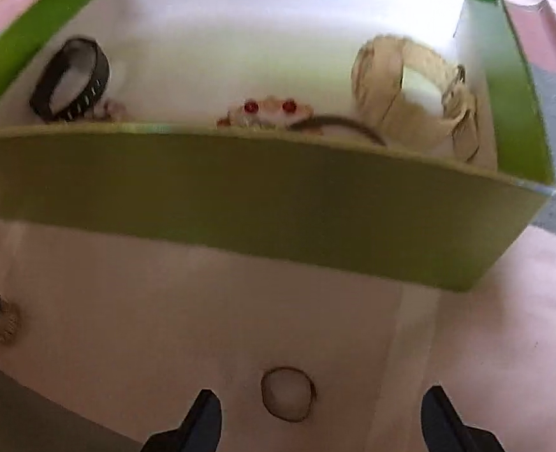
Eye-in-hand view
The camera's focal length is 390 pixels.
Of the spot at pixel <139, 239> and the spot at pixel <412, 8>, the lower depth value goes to the spot at pixel <139, 239>.
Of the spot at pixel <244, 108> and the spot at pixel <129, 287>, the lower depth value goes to the spot at pixel <129, 287>.
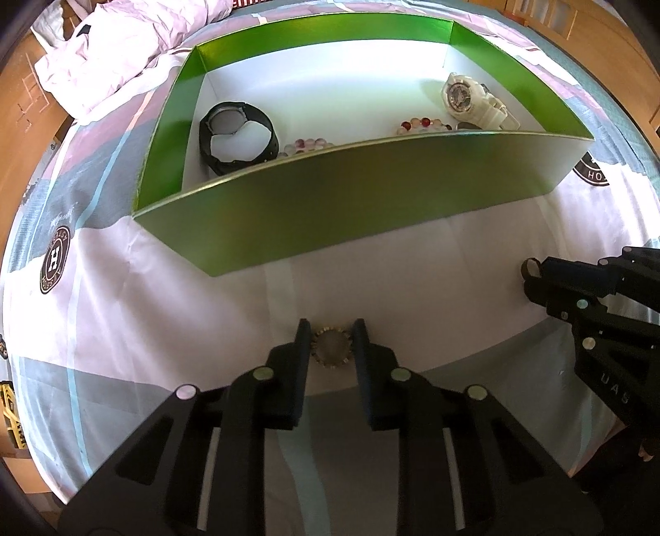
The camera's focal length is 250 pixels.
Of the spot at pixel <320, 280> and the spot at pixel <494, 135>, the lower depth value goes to the spot at pixel <494, 135>.
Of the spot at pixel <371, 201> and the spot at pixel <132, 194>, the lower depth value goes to the spot at pixel <371, 201>.
